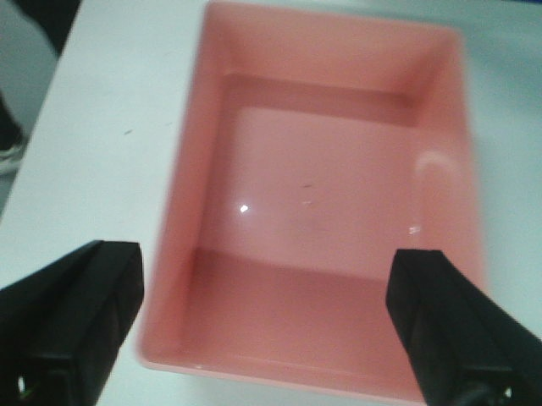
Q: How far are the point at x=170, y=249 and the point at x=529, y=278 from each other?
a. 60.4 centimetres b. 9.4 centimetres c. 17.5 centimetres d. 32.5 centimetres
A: d
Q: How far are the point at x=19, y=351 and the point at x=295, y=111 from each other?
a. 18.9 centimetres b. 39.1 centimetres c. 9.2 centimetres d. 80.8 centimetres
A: b
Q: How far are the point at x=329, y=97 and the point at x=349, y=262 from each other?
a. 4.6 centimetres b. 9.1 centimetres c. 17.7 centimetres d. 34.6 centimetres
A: c
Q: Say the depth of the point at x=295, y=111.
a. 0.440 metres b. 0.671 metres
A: a
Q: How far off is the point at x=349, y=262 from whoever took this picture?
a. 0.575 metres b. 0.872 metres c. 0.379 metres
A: c
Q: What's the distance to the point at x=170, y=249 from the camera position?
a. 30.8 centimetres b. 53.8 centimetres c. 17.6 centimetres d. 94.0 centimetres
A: a
